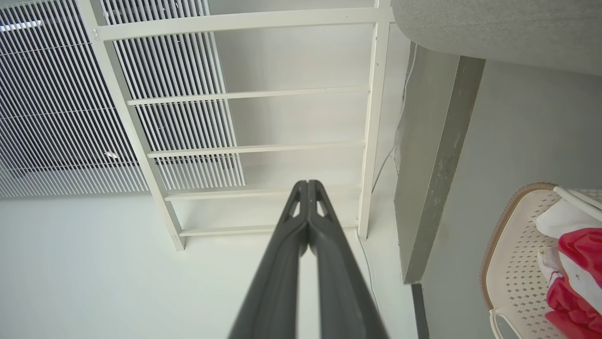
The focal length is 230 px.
The estimated depth of the basket at x=510, y=263 from the camera is 0.420 meters.
The z-distance from the camera to the spot at x=80, y=201 is 1.131 meters.
From the viewpoint of this photo, the spot at x=493, y=136 is 0.569 meters away.
